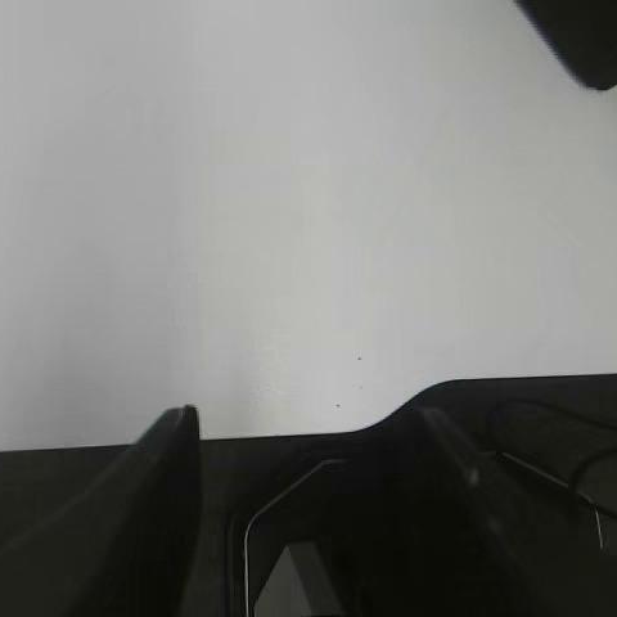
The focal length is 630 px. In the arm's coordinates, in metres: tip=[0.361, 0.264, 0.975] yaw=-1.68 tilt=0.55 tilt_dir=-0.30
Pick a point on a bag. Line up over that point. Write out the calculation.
Bag: at (613, 37)
Where the gripper would land: (250, 419)
Error right in the image ≈ 0.185 m
Error up in the image ≈ 0.197 m
Image right, in the arm's axes = (cos(yaw), sin(yaw)) = (cos(-1.68), sin(-1.68)) = (-0.109, -0.994)
Image up, in the arm's axes = (-sin(yaw), cos(yaw)) = (0.994, -0.109)
Move = error right * image right + error up * image up = 0.185 * (-0.109, -0.994) + 0.197 * (0.994, -0.109) = (0.176, -0.205) m
Target = tip + move = (0.361, 0.264) + (0.176, -0.205) = (0.537, 0.059) m
Length of the move = sqrt(0.176^2 + (-0.205)^2) = 0.270 m
Lined up before moving (within 0.02 m)? 0.270 >= 0.02, so no
